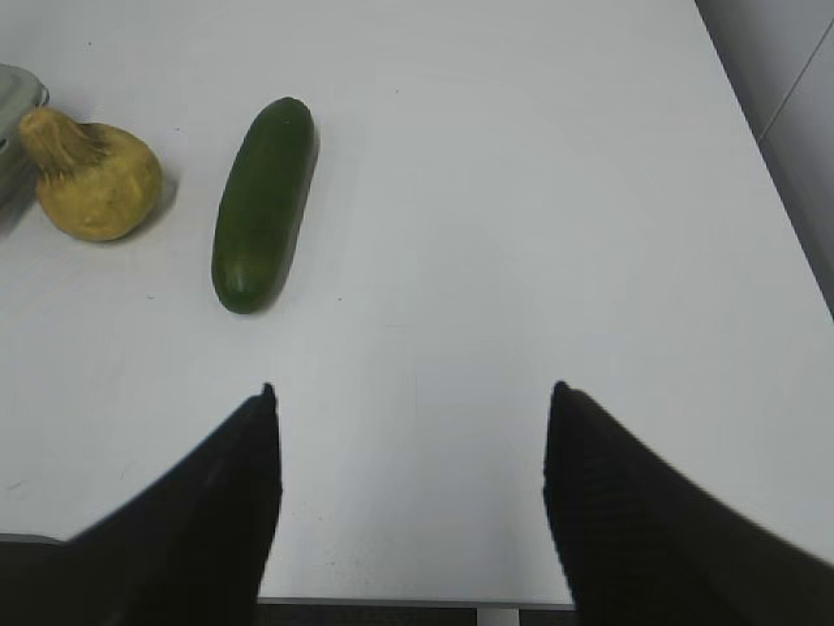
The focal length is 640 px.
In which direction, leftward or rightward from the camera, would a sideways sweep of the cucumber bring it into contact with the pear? Leftward
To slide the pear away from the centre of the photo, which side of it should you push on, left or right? Right
